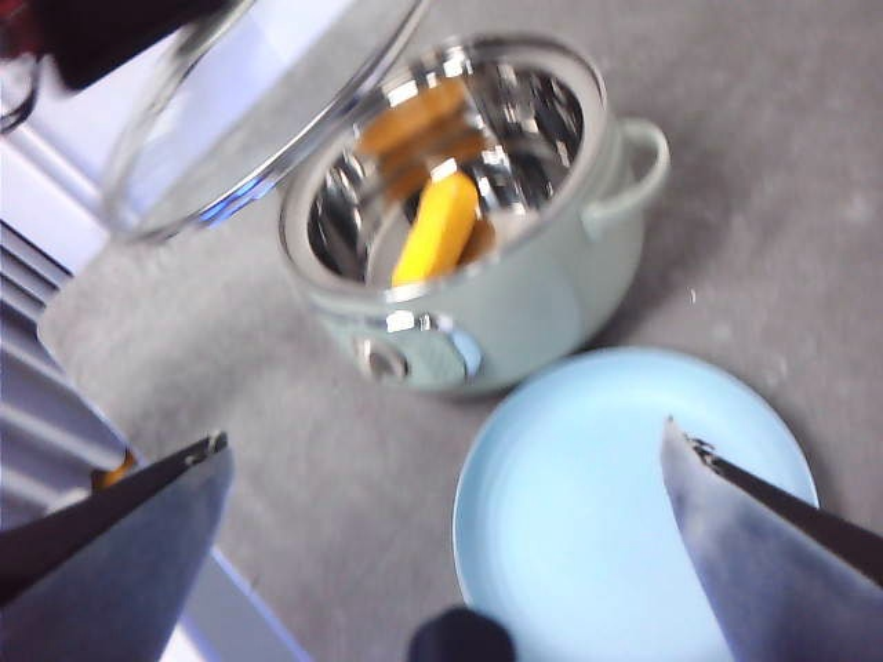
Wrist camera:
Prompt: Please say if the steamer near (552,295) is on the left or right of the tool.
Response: right

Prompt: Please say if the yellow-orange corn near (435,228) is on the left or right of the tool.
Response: left

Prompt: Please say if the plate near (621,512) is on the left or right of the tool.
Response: right

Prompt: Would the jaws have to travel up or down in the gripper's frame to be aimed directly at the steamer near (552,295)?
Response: down

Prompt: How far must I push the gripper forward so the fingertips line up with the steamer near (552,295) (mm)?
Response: 238

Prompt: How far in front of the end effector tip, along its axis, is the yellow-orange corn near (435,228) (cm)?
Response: 33.2

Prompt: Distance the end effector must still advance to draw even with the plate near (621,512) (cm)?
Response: 18.5

